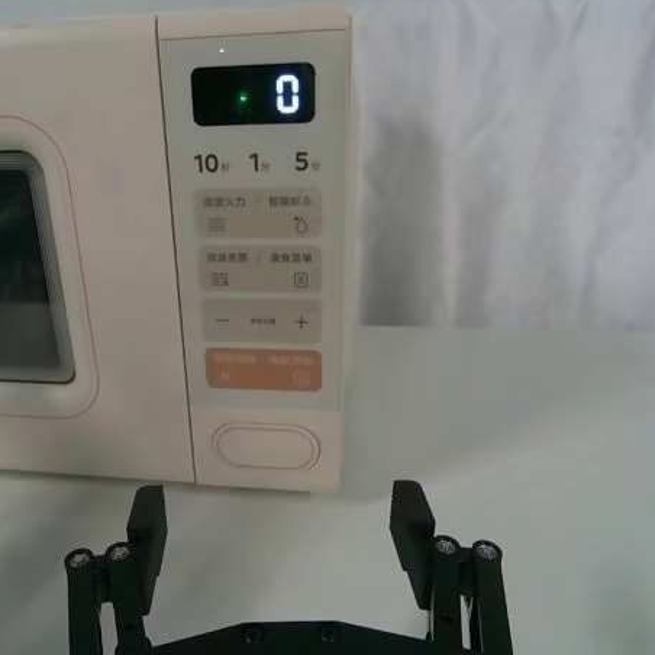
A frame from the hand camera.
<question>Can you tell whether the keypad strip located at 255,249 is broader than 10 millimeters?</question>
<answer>Yes.</answer>
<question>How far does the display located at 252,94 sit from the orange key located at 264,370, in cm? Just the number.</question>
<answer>13.1</answer>
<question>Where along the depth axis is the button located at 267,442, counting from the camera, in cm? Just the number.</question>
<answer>30.7</answer>
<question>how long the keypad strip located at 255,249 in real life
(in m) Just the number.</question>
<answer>0.057</answer>
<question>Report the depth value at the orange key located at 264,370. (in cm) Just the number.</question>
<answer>29.0</answer>
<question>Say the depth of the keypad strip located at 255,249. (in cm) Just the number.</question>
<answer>26.8</answer>
